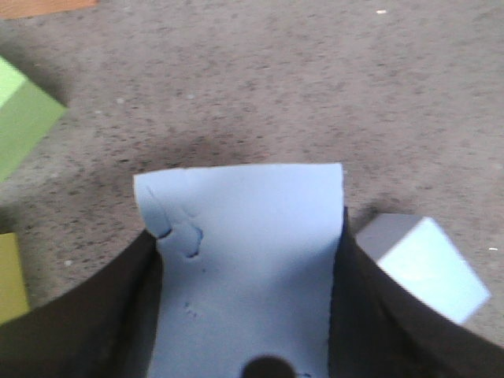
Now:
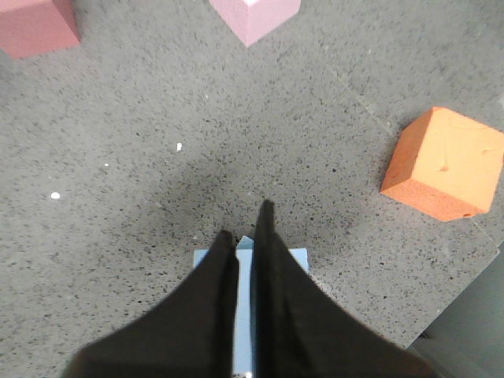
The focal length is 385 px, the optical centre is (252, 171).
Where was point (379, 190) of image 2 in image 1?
out of view
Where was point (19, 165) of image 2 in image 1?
[154, 47]
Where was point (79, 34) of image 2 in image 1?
out of view
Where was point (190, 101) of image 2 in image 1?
[365, 34]
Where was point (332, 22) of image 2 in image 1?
out of view
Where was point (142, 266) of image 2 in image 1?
hidden
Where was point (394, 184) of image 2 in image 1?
out of view
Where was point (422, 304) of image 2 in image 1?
out of view
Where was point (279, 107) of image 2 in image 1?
[460, 74]
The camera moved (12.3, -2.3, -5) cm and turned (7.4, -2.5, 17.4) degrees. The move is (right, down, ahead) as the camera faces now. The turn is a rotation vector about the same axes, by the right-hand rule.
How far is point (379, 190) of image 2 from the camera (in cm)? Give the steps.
Same point in image 1: out of view, so can't triangulate
Depth ≈ 33.4 cm
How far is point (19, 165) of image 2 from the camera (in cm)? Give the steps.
Same point in image 1: (154, 47)
Lens distortion: small
Without the rotation = (154, 47) rotated by (-7.4, 2.5, -17.4) degrees = (150, 131)
Shift in x = 150 − 19 = 131 px
Pixels from centre = 150 − 252 = -102 px
Depth = (focal length × move right − pixels from centre × move ahead) ÷ shift = (385 × 12.3 − (-102) × (-5)) ÷ 131 = (4735.5 − 510) ÷ 131 = 4225.5 ÷ 131 = 32.3 cm
